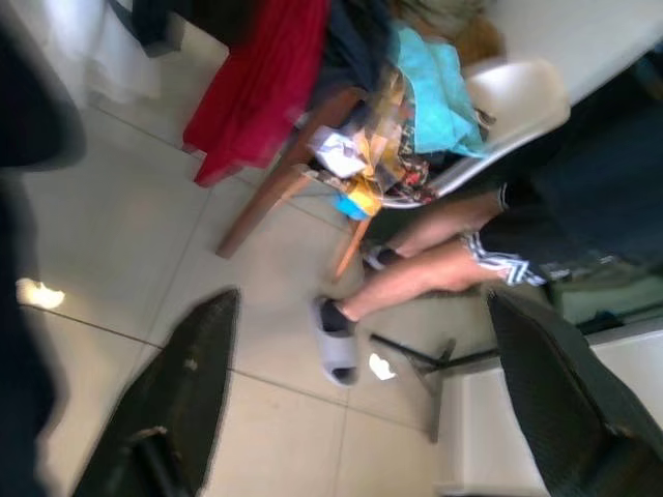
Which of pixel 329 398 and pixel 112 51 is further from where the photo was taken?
pixel 329 398

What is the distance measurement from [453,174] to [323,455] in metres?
0.689

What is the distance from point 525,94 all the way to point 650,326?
0.523 meters

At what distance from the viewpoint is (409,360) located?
1162mm

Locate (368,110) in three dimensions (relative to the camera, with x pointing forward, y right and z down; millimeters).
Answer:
(738, 64, -234)

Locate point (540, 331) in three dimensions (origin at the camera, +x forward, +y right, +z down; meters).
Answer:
(0.086, 0.043, 0.019)

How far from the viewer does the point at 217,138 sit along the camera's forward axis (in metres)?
0.644

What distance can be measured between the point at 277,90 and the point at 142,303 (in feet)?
1.919

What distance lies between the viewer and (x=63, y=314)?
82.8 cm

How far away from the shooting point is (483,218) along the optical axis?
1.055 m

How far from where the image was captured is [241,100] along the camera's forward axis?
23.22 inches

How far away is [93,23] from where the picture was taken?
55.9cm

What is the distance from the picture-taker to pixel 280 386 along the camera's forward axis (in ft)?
3.161

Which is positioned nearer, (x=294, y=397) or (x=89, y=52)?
(x=89, y=52)

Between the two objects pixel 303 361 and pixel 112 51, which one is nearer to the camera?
pixel 112 51

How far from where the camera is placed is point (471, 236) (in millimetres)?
886

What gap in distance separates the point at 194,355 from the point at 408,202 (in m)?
0.862

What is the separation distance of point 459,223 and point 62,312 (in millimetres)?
941

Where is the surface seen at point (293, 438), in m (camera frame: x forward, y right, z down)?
(0.923, -0.085, 0.438)

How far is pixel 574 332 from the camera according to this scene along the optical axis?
0.284ft

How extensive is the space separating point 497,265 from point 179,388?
2.813 feet
